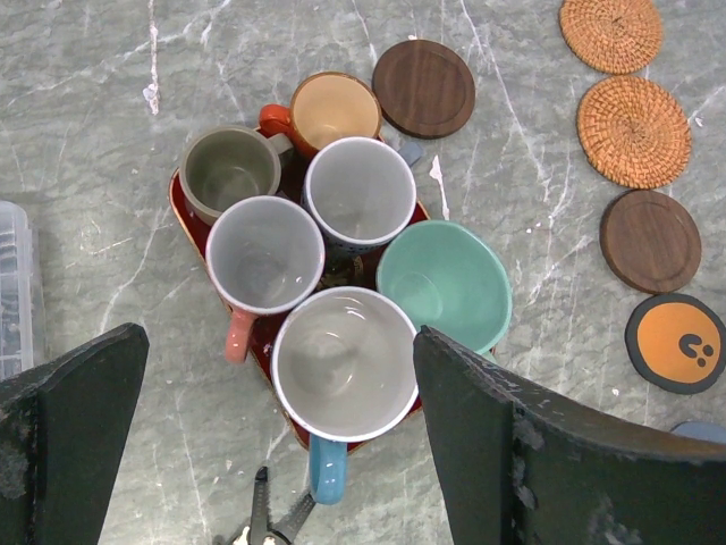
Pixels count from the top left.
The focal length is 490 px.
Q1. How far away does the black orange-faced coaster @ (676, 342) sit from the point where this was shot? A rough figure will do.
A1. Depth: 0.40 m.

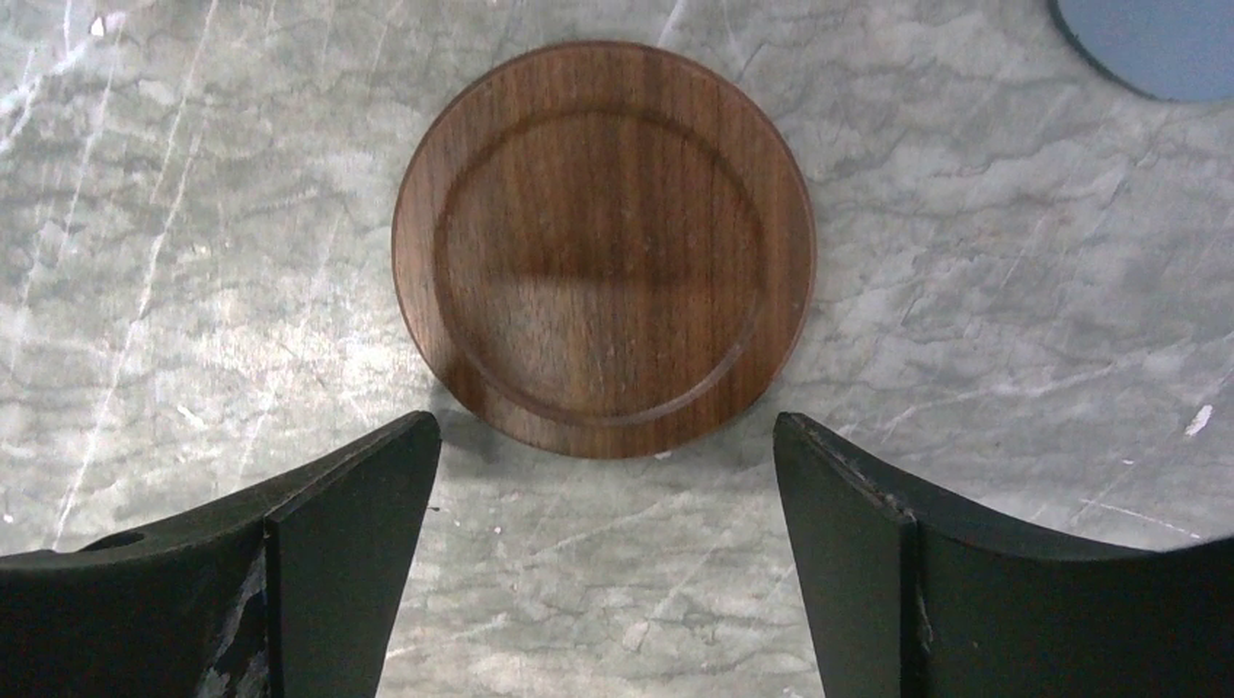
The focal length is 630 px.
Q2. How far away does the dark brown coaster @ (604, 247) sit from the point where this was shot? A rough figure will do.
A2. Depth: 0.13 m.

